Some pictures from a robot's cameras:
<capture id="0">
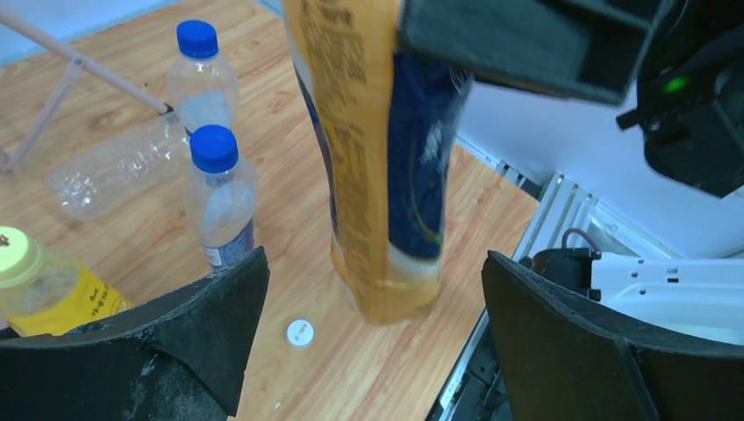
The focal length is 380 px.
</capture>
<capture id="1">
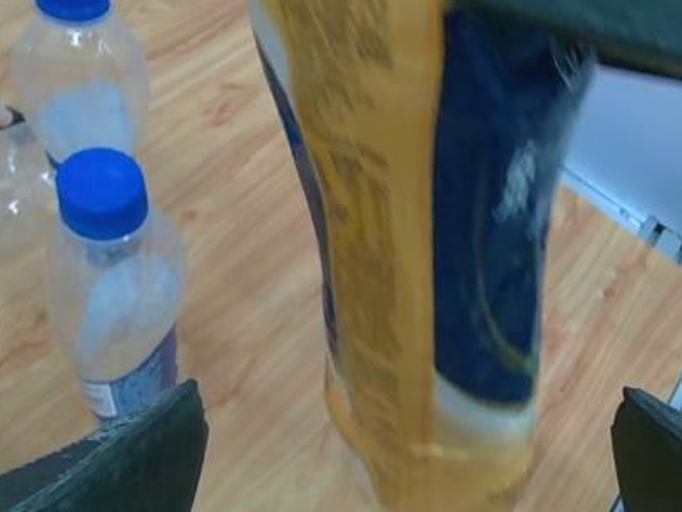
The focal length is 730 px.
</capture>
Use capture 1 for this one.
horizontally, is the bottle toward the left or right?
Left
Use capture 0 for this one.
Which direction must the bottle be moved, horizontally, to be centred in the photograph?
Right
